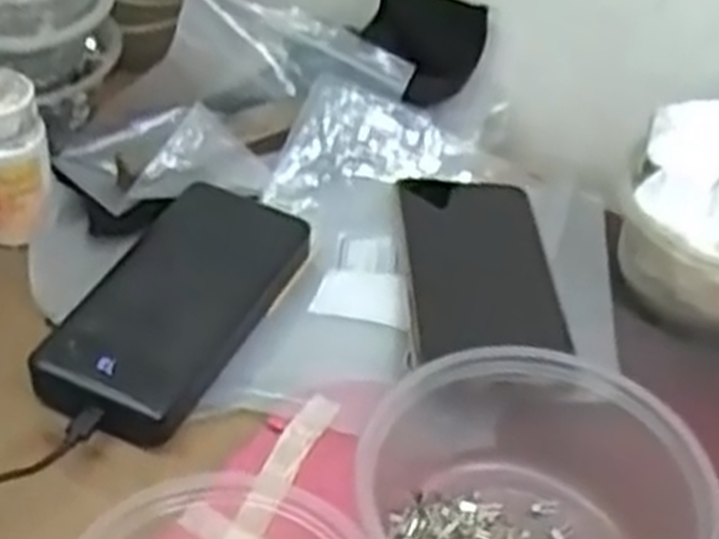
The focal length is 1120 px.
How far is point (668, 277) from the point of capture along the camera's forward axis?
1.810 feet

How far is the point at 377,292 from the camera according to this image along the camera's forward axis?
574mm

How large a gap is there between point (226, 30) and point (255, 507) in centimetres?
31.1

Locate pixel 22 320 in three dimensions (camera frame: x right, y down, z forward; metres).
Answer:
(-0.168, 0.025, 0.554)

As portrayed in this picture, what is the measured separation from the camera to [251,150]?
2.020 ft

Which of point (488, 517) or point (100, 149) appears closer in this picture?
point (488, 517)

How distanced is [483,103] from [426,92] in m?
0.035

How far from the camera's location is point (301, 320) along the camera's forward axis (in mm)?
562

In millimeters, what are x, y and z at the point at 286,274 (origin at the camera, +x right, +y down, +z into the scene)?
(-38, 3, 580)

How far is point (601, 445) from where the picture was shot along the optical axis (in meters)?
0.502

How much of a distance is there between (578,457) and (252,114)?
28.6 centimetres

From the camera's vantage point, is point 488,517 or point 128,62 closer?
point 488,517

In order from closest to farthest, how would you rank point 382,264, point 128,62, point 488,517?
point 488,517 < point 382,264 < point 128,62

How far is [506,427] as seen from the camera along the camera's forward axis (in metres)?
0.503

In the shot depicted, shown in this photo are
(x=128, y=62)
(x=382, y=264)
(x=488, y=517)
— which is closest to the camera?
(x=488, y=517)

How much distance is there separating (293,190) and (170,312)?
0.400 feet

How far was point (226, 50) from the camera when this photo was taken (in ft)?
2.196

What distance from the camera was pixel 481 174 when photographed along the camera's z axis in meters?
0.644

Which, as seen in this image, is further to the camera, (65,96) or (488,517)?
(65,96)

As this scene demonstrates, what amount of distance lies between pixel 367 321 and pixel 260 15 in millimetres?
219

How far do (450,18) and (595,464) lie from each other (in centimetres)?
30.0

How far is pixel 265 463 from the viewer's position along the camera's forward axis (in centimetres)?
48.9

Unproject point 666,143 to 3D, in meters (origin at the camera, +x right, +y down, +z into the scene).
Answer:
(0.150, -0.060, 0.560)
